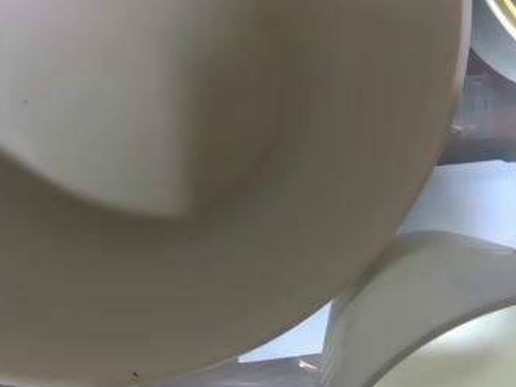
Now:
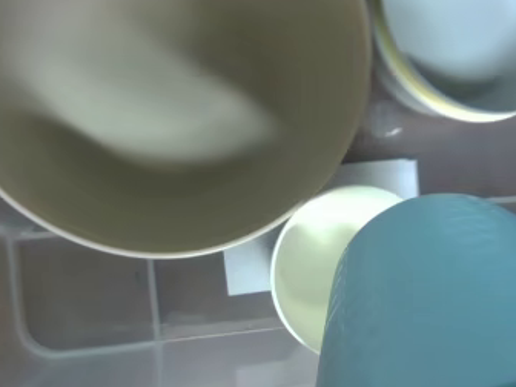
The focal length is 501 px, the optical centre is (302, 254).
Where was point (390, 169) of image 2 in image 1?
[474, 177]
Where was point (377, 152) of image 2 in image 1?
[457, 152]
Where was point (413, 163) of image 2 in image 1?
[513, 167]
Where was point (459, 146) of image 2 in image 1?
out of view
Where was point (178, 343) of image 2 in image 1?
out of view
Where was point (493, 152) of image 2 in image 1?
out of view
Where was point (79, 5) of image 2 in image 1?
out of view
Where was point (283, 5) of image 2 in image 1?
out of view
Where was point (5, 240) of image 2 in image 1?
out of view
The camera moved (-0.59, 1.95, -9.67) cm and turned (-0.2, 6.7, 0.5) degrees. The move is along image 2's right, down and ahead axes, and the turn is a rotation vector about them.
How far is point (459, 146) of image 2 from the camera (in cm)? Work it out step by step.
Same point in image 1: out of view, so can't triangulate
Depth by eye ≈ 31.7 cm
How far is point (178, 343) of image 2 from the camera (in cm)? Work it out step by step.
Same point in image 1: out of view, so can't triangulate
Depth by eye ≈ 29.6 cm
